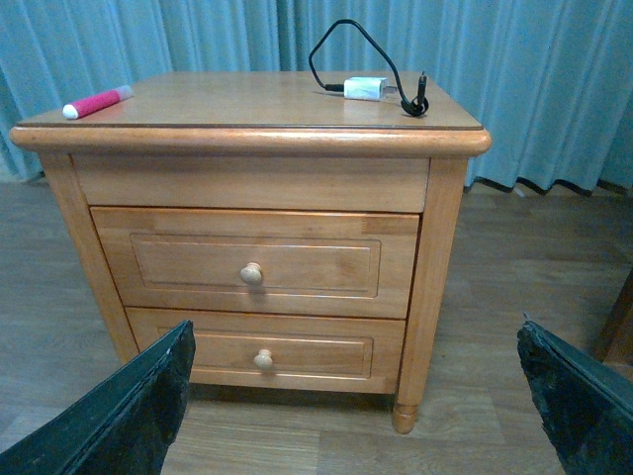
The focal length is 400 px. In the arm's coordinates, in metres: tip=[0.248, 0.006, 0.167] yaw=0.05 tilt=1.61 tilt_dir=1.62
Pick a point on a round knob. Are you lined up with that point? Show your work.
Round knob: at (251, 273)
Spot straight below the gripper: below the image
Error right in the image ≈ -0.089 m
Error up in the image ≈ 0.303 m
Image right, in the arm's axes = (cos(yaw), sin(yaw)) = (cos(0.05), sin(0.05)) = (0.999, 0.050)
Image up, in the arm's axes = (-sin(yaw), cos(yaw)) = (-0.050, 0.999)
Move = error right × image right + error up × image up = -0.089 × (0.999, 0.050) + 0.303 × (-0.050, 0.999) = (-0.104, 0.298) m
Target = tip + move = (0.248, 0.006) + (-0.104, 0.298) = (0.144, 0.304) m
Length of the move = √((-0.104)² + 0.298²) = 0.316 m
Lined up (within 0.02 m)? 0.316 ≥ 0.02, so no
